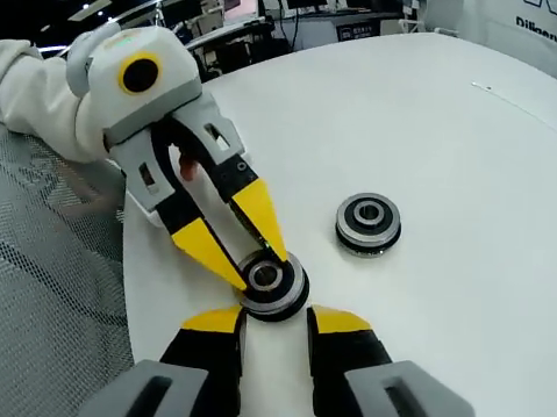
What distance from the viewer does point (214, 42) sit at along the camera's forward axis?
0.57m

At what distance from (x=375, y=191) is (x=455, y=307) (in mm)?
109

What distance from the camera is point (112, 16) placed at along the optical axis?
2.87 metres

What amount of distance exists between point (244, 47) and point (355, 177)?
3.47 metres

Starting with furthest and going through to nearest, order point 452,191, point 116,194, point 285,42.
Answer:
point 285,42 > point 116,194 > point 452,191

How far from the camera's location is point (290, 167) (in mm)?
229

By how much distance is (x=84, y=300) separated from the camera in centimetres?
17.7

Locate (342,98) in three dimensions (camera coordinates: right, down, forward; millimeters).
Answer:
(92, -154, 315)

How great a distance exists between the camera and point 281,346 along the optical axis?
0.12 metres

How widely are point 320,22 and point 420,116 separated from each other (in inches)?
81.75

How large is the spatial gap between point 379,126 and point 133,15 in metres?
5.45

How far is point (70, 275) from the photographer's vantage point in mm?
177

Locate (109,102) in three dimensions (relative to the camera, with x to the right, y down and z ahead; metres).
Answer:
(-0.097, -0.060, 0.108)

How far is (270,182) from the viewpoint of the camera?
0.22 m

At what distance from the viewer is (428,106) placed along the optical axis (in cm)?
26.2

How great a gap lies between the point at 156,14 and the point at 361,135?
5284 mm

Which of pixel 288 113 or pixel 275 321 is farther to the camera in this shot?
pixel 288 113

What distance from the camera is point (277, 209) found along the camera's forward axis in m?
0.20

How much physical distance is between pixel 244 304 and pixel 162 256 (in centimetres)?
9.5

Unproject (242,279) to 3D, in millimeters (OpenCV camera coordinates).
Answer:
(-19, 38, 128)

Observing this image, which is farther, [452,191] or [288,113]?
[288,113]

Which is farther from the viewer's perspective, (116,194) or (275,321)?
(116,194)

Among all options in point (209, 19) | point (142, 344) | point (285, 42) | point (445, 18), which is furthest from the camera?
point (209, 19)
